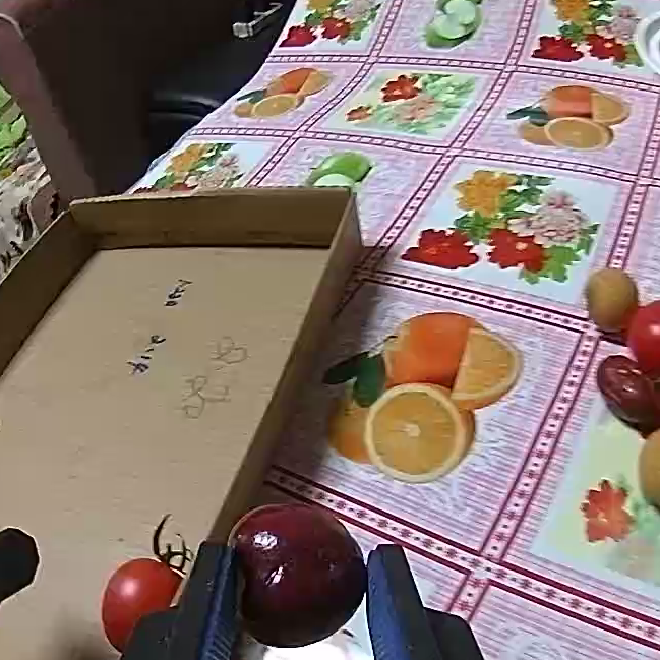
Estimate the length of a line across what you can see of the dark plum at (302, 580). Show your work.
Physical size ~ 2.9 cm
Edge pixels: (291, 503), (311, 643)
Apparent size = sqrt((311 - 291)**2 + (643 - 503)**2) = 141 px
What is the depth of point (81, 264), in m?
0.396
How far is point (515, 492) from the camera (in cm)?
21.6
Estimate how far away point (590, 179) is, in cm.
31.0
